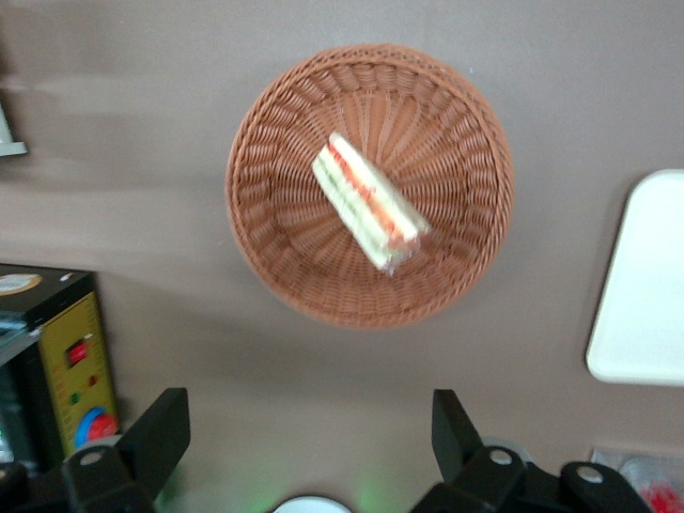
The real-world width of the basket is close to 11.4 inches.
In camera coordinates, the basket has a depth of 17.7 inches.
